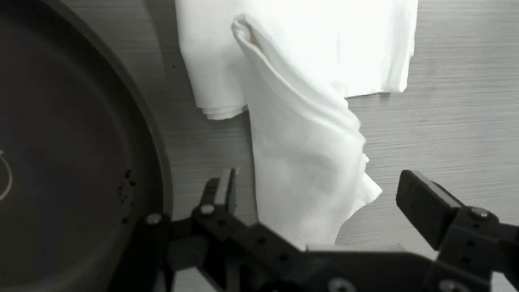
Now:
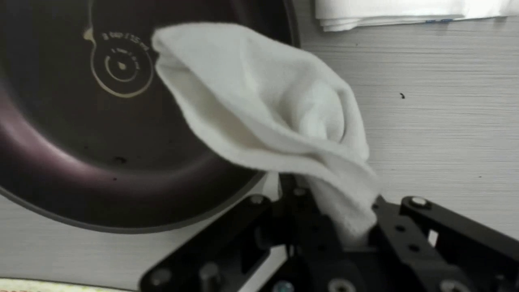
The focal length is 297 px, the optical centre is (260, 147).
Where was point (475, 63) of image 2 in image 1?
[371, 137]
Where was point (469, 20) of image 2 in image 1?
[355, 98]
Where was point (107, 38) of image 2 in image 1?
out of view
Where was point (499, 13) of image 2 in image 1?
[381, 89]
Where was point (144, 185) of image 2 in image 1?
out of view
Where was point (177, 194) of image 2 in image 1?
out of view
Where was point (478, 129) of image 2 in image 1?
[388, 198]
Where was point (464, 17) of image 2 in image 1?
[347, 95]
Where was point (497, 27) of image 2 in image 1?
[384, 102]
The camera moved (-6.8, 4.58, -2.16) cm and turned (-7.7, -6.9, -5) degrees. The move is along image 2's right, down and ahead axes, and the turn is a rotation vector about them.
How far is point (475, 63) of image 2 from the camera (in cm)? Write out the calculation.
Same point in image 1: (371, 137)
Lens distortion: small
Corrected for the turn = (371, 137) rotated by (7.7, 6.9, 5) degrees = (418, 107)
Disparity in x = 418 - 475 = -57 px
Pixels from centre = 418 - 260 = 158 px
Depth = (focal length × move right - pixels from centre × move ahead) / disparity = (297 × (-6.8) - 158 × (-2.16)) / (-57) = (-2019.6 - (-341.28)) / (-57) = -1678.32 / (-57) = 29.4 cm
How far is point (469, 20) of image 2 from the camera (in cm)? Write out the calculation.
Same point in image 1: (355, 98)
Lens distortion: small
Corrected for the turn = (355, 98) rotated by (7.7, 6.9, 5) degrees = (406, 63)
Disparity in x = 406 - 469 = -63 px
Pixels from centre = 406 - 260 = 146 px
Depth = (focal length × move right - pixels from centre × move ahead) / disparity = (297 × (-6.8) - 146 × (-2.16)) / (-63) = (-2019.6 - (-315.36)) / (-63) = -1704.24 / (-63) = 27.1 cm
